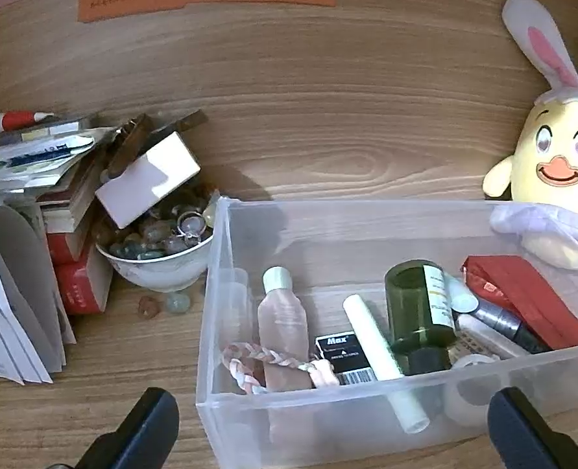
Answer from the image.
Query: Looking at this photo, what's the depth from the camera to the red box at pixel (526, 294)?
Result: The depth is 0.252 m.
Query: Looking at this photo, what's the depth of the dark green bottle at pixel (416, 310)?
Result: The depth is 0.226 m.
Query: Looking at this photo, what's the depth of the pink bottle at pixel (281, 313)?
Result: The depth is 0.262 m.
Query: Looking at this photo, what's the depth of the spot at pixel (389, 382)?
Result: The depth is 0.147 m.
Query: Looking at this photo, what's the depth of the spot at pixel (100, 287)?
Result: The depth is 0.276 m.
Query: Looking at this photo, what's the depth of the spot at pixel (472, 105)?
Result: The depth is 0.361 m.
